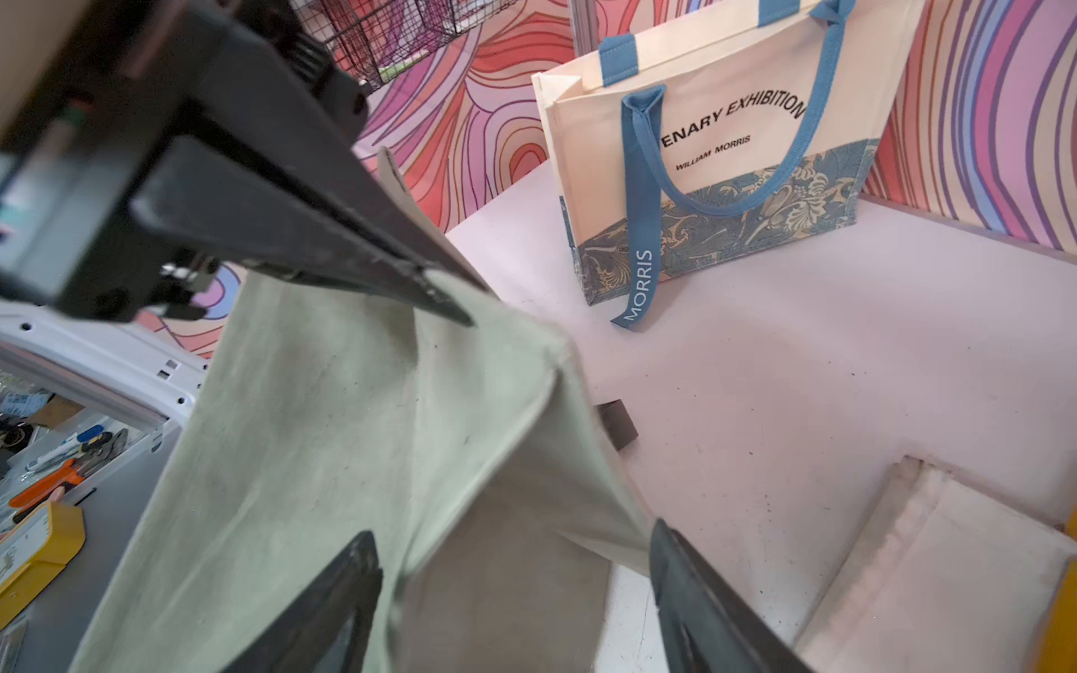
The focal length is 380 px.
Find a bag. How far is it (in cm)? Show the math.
Position in the image: (731, 108)
Endpoints: (561, 201), (895, 90)
Size in pixels = √((895 - 561)² + (201 - 90)²) = 352 px
Physical size ≈ 35.1 cm
Depth = focal length · physical size / size in pixels = 380 · 35.1 / 352 = 37.9 cm
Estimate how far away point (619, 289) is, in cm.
51.4
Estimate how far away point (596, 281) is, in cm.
50.1
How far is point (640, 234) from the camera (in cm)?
45.5
